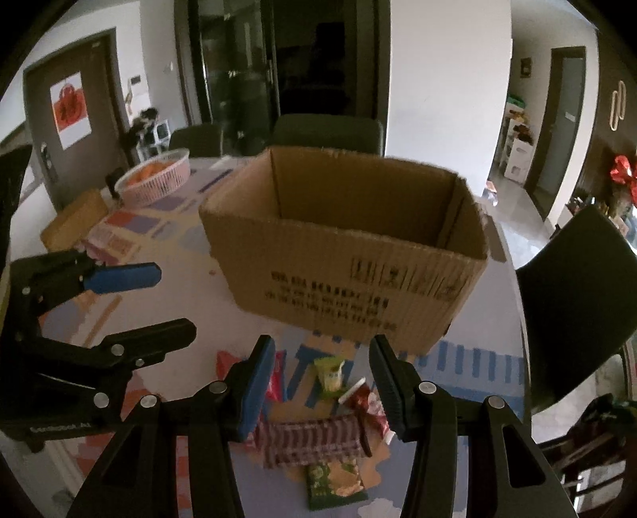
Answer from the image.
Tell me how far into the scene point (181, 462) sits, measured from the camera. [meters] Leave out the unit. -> 0.163
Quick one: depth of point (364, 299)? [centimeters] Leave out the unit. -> 19.6
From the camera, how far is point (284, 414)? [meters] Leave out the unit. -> 0.210
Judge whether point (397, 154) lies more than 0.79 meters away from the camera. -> yep
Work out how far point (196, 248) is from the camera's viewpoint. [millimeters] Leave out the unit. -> 386
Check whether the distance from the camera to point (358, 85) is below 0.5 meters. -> nope
